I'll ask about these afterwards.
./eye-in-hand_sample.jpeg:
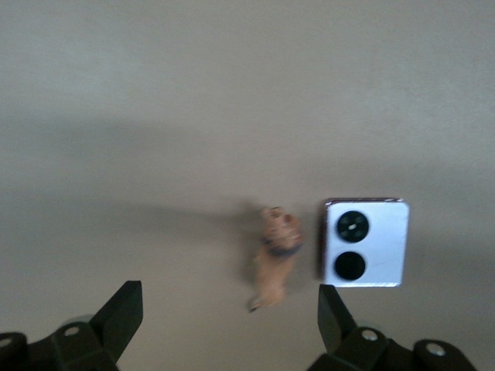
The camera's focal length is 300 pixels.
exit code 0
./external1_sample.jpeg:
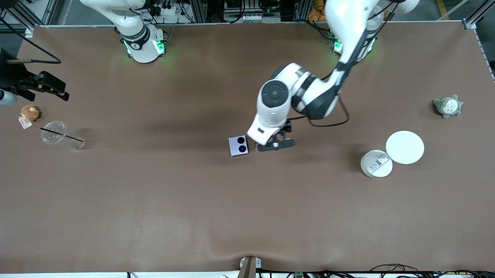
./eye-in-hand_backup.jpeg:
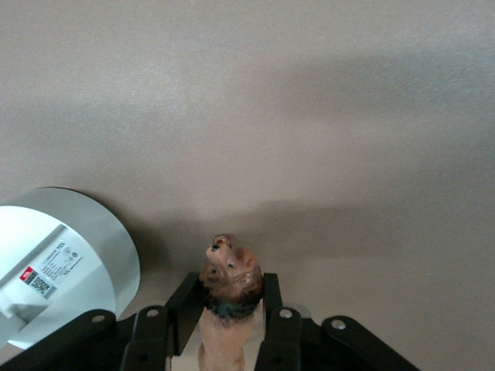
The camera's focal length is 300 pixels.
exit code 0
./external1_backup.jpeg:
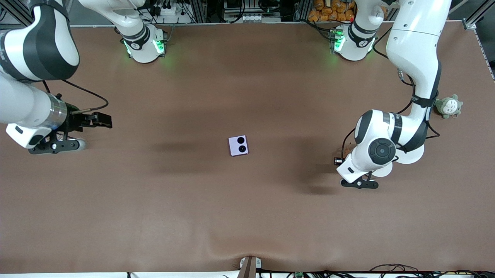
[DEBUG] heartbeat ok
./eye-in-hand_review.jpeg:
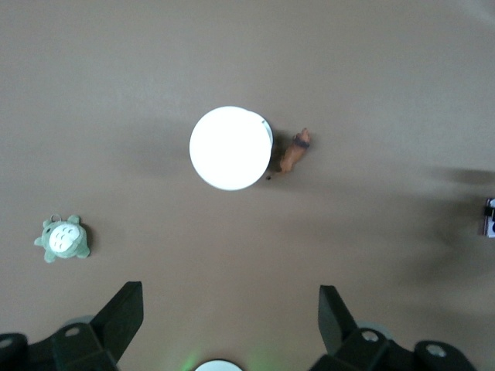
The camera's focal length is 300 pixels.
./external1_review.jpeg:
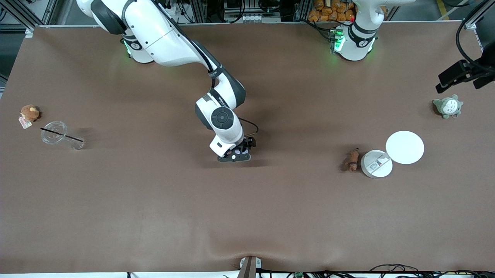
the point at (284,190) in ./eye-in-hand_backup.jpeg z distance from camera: 19.6cm
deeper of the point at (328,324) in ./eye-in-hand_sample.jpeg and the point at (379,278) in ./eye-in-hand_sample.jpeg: The point at (379,278) in ./eye-in-hand_sample.jpeg
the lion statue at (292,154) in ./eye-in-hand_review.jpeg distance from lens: 58.6cm
